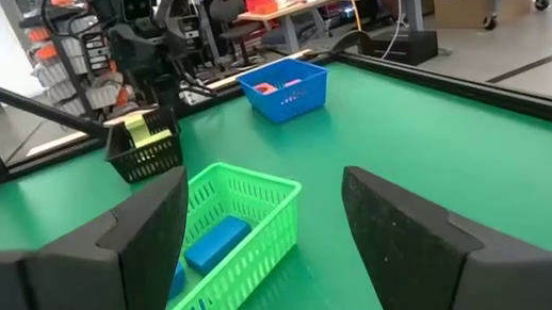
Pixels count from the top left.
Q: remaining TCP advance to the blue block at pixel (221, 240) (meters)? Digits only.
A: 0.144
Q: Would the black bin at pixel (147, 161) remain out ahead of the end effector after it moves 0.6 m forward? (Y/N)
A: N
Q: How far should you strafe to line up with the blue block at pixel (221, 240) (meters)? Digits only. Positive means right.
A: -0.019
Q: Give me the side offset to the black bin at pixel (147, 161), measured from the fingertips. Report lengths in meters. Digits only. Count right as positive.
A: -0.126
